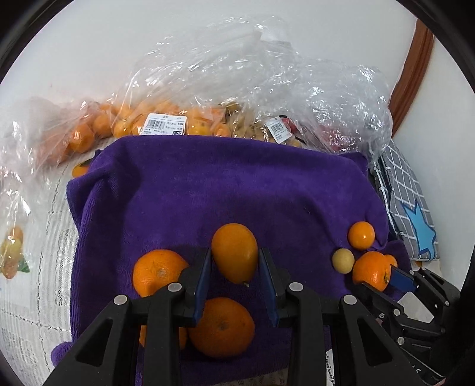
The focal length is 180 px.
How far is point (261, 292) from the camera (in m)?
0.13
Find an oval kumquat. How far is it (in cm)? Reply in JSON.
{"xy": [234, 252], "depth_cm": 11.0}
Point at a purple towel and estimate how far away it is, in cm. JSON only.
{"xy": [207, 184], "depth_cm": 18.8}
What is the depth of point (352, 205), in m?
0.22
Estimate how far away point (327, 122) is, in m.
0.26
